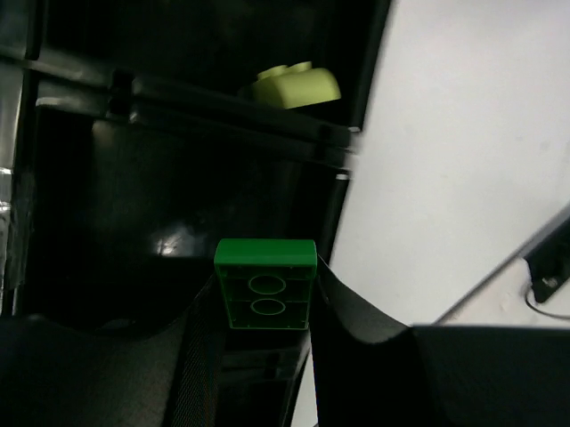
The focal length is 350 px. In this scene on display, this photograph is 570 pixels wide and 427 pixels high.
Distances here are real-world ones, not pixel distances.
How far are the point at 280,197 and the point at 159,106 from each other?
5.01 inches

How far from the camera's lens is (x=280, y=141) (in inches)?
6.34

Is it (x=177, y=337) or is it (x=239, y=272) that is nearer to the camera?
(x=177, y=337)

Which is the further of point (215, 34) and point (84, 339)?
point (215, 34)

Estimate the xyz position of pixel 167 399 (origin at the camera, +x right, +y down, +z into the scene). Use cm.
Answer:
(-2.2, 3.6, 6.7)

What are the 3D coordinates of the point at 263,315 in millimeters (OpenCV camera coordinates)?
(-8, 39, 135)

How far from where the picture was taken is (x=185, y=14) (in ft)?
0.656

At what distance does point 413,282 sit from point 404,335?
1.020 feet

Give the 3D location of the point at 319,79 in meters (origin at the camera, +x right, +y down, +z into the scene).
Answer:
(0.020, -0.076, 0.193)

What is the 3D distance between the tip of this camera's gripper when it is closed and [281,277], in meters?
0.034

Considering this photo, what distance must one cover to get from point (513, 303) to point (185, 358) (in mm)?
431

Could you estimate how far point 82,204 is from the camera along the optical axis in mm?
201

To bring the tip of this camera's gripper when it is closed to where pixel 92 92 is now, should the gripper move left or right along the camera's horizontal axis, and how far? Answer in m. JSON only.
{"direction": "left", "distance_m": 0.064}

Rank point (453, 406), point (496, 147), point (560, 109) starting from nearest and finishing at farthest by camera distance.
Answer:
point (453, 406)
point (496, 147)
point (560, 109)

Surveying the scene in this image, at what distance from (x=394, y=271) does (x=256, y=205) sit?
14.8cm

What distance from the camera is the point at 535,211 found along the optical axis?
37.6 centimetres

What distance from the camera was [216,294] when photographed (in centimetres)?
11.0

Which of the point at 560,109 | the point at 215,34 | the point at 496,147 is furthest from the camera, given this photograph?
the point at 560,109

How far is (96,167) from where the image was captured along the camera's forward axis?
19.8cm

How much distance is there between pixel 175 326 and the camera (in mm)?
71

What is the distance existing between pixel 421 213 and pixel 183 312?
0.894 ft

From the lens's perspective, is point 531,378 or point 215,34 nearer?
point 531,378

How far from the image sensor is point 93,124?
0.191 m

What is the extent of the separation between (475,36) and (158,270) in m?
0.312

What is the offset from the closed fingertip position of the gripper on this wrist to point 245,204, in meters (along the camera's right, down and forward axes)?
(-0.021, -0.026, 0.093)

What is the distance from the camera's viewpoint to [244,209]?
243mm

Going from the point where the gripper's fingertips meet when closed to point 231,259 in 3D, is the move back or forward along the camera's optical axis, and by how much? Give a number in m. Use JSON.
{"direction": "back", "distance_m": 0.038}
